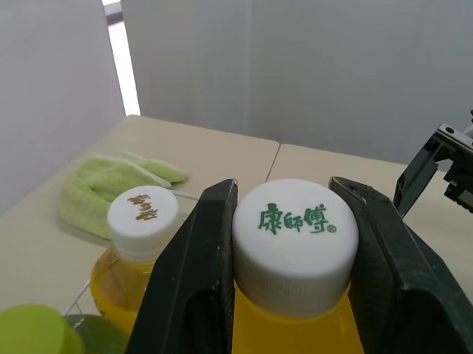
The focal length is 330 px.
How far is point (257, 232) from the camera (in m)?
0.075
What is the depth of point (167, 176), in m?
0.568
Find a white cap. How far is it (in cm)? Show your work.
Position in the image: (294, 228)
Endpoints: (295, 179), (295, 315)
Span in the image = 315 - 179 = 136 px
Actual span ≈ 3.3 cm
Depth = focal length · actual span / span in the image = 330 · 3.3 / 136 = 8.0 cm
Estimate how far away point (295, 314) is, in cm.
7.3
